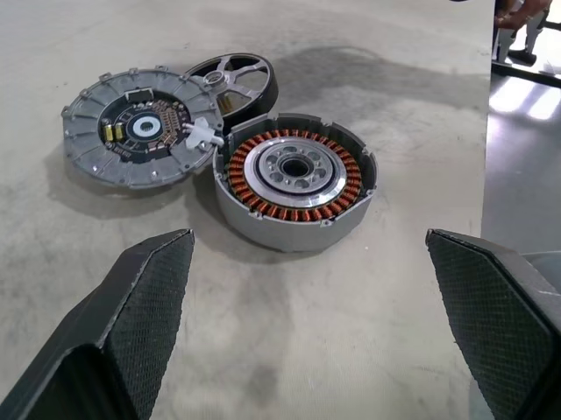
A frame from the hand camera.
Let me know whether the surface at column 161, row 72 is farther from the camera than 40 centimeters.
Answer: no
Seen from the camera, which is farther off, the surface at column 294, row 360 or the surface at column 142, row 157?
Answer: the surface at column 142, row 157
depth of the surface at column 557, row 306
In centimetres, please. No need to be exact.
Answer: 6 centimeters
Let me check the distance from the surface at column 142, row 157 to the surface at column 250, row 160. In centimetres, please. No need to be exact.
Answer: 6 centimeters
